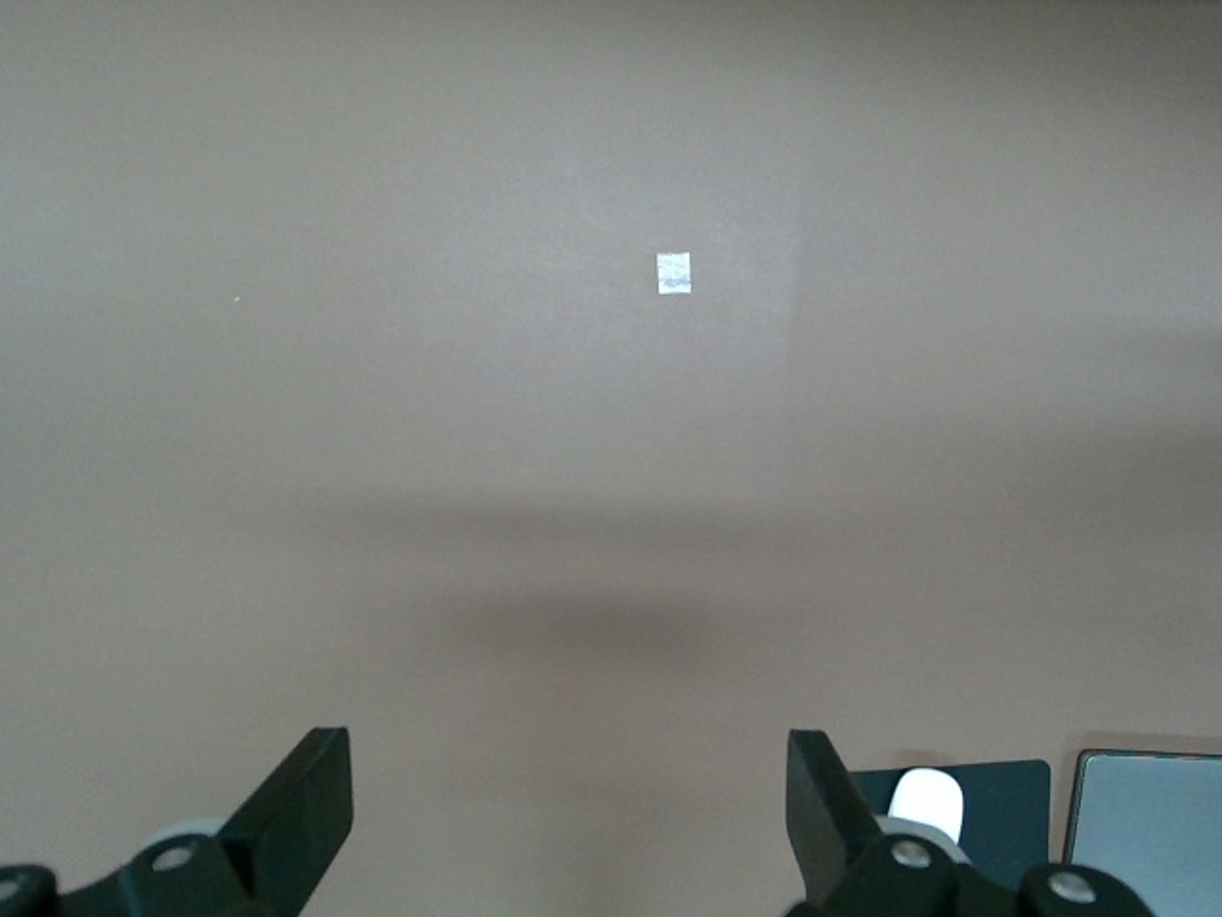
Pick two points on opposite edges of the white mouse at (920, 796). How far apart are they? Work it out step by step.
Real size ≈ 6.0 cm
Edges: (895, 786), (962, 814)
Size in the image = √((962 − 895)² + (814 − 786)²) = 73 px
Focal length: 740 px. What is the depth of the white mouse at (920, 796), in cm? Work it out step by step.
Distance from the camera = focal length × real size / size in the image = 740 × 6.0 / 73 = 60.8 cm
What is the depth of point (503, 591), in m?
0.582
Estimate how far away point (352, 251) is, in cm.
54.7
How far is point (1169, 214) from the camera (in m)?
0.549
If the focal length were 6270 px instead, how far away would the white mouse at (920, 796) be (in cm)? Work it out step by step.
Distance from the camera = focal length × real size / size in the image = 6270 × 6.0 / 73 = 515.3 cm
